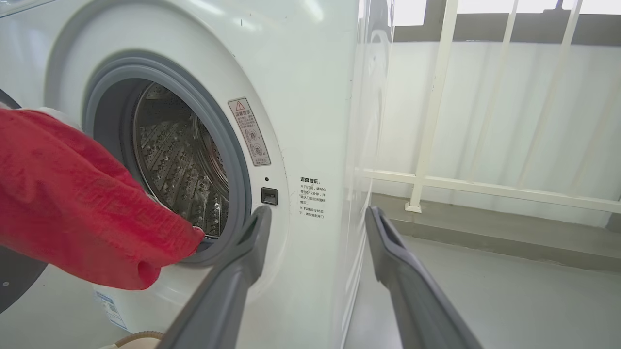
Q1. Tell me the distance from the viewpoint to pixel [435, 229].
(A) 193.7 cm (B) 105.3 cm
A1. (B)

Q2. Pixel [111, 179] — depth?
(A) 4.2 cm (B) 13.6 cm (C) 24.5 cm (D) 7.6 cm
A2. (C)

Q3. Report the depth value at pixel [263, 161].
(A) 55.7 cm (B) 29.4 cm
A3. (B)

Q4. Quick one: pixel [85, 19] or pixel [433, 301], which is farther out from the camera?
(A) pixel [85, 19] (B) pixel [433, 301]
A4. (A)

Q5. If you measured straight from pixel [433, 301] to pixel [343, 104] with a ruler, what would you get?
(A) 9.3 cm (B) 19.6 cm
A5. (B)

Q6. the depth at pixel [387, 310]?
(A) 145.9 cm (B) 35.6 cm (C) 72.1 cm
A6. (C)

